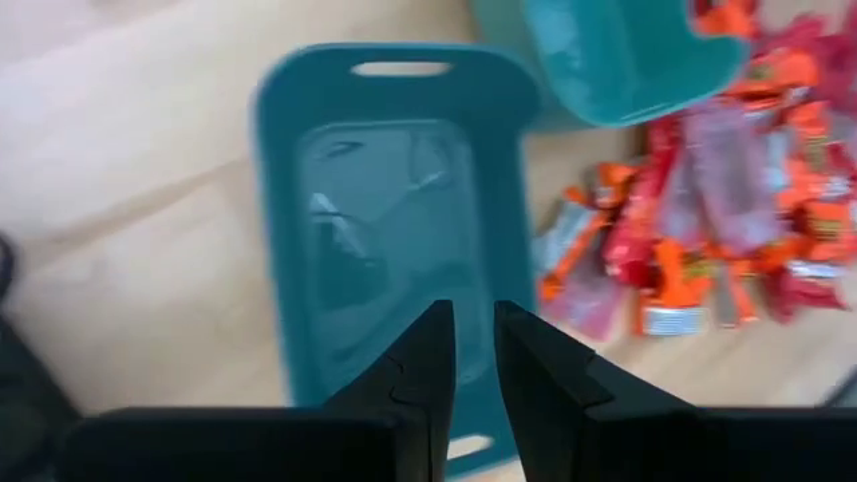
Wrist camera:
the dark teal plastic bin seen at <391, 149> distance (gripper tips): 0.18 meters.
forward gap from the gripper tips along the gripper's axis to the blue bin seen at <623, 66>: 0.26 meters.
gripper lateral delta to the blue bin seen at <623, 66>: 0.13 meters right.
Image-frame vertical shift to point the jaws at the blue bin seen at <623, 66>: Up.
